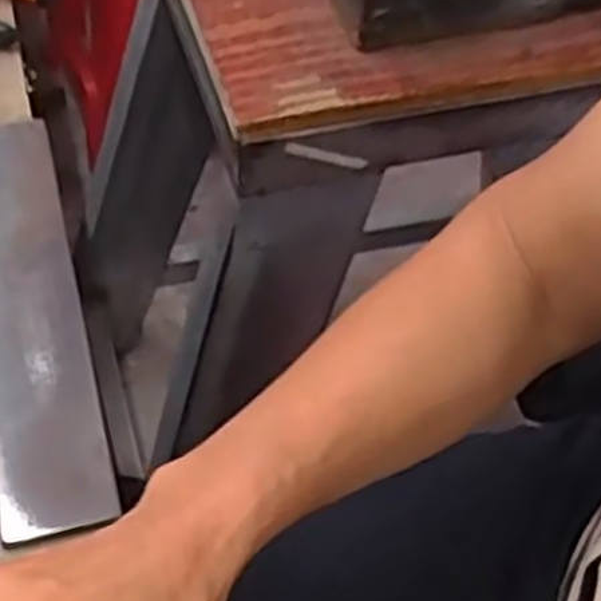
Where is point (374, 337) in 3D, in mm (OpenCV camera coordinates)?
(30, 15, 427)

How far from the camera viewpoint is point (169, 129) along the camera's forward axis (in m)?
0.96

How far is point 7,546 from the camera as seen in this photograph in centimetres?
41.0

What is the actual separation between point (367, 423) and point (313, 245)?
33.0cm

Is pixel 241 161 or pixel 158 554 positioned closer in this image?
pixel 158 554

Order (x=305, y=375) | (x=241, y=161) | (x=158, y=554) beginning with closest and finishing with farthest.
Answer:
(x=158, y=554), (x=305, y=375), (x=241, y=161)

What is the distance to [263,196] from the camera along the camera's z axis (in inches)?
26.83

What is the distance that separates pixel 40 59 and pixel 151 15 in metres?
0.84

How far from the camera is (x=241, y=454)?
0.39m

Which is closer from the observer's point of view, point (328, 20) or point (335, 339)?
point (335, 339)

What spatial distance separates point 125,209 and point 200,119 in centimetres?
12.2

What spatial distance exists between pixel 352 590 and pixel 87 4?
1.21 metres

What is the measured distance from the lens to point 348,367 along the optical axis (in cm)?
41.8

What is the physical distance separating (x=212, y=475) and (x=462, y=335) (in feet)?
0.39

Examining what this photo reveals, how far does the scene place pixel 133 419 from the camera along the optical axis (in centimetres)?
128.1

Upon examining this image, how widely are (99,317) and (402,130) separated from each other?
681 millimetres

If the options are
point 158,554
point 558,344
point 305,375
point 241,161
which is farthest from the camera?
point 241,161

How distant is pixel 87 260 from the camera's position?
1.06m

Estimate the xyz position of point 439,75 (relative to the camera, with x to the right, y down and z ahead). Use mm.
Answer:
(87, -142, 661)

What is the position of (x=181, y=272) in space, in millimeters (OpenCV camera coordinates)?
(-147, -35, 1261)

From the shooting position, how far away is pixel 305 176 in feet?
2.24

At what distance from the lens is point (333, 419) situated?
1.322 feet

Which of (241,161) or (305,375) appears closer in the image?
(305,375)
